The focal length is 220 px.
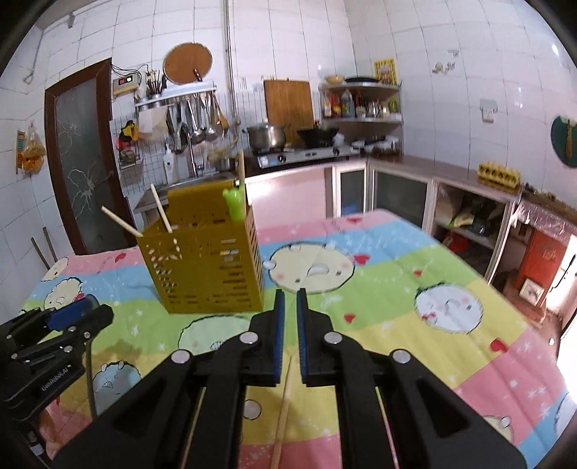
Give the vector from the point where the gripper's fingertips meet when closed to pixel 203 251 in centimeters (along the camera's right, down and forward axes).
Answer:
(-10.3, -1.9, 12.1)

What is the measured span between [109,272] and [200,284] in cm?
32.3

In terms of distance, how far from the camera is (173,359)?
2.47 inches

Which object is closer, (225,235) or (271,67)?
(225,235)

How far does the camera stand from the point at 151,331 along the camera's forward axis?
0.827 feet

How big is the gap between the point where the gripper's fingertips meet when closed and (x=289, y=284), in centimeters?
20.3

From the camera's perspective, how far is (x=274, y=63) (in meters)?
1.434

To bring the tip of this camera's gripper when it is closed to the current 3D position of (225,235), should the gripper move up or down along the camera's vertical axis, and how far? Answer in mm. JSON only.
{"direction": "up", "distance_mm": 38}

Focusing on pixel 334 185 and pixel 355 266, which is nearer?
pixel 355 266

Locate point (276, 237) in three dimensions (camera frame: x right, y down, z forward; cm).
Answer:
(-2.7, 0.2, 45.6)

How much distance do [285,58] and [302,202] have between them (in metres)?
1.305

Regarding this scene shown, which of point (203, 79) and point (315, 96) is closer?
point (203, 79)

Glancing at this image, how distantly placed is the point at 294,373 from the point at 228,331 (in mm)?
103

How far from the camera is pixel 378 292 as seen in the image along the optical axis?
0.927 feet

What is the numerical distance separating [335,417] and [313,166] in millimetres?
1299

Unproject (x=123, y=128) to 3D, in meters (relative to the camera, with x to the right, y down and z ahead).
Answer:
(-1.052, -0.689, 0.989)

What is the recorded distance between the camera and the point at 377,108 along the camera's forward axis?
157.2 cm

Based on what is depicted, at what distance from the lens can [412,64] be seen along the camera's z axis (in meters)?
1.245

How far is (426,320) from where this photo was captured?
22.0cm

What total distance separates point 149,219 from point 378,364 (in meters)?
1.178

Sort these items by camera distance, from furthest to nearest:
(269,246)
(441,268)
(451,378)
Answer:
(269,246) > (441,268) > (451,378)

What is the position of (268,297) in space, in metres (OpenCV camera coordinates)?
(-0.031, 0.088, 0.313)

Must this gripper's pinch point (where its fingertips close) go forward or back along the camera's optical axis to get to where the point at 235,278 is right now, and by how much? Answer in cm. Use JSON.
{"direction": "forward", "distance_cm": 13.9}

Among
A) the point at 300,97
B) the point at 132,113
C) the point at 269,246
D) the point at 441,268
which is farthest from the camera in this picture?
the point at 300,97

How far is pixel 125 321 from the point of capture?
263 millimetres

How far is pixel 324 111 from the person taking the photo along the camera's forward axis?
5.833ft

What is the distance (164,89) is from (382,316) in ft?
5.673
